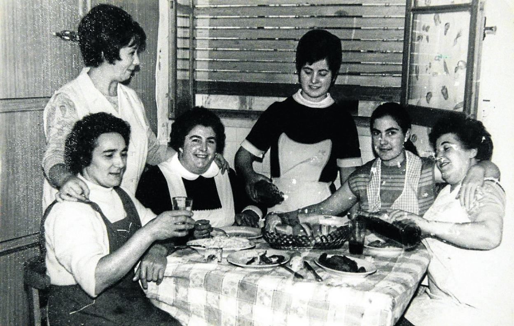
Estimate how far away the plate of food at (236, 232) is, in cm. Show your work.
Opposite edges: (212, 230), (261, 234)
True size ≈ 18.9 cm
Apparent size = sqrt((261 - 212)^2 + (234 - 230)^2) = 49 px
Focal length ≈ 480 px
Distance from the camera = focal length * true size / apparent size = 480 * 18.9 / 49 = 185.1 cm
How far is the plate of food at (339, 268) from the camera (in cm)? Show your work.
Opposite edges: (314, 260), (376, 271)
True size ≈ 18.2 cm
Apparent size = sqrt((376 - 314)^2 + (271 - 260)^2) = 63 px
Distance from the camera = focal length * true size / apparent size = 480 * 18.2 / 63 = 138.7 cm
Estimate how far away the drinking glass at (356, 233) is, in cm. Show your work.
Opposite edges: (359, 216), (354, 254)
True size ≈ 12.7 cm
Apparent size = sqrt((359 - 354)^2 + (254 - 216)^2) = 38 px
Distance from the camera = focal length * true size / apparent size = 480 * 12.7 / 38 = 160.4 cm
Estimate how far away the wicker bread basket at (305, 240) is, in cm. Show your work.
Opposite edges: (264, 239), (349, 236)
True size ≈ 28.1 cm
Apparent size = sqrt((349 - 264)^2 + (239 - 236)^2) = 85 px
Distance from the camera = focal length * true size / apparent size = 480 * 28.1 / 85 = 158.7 cm
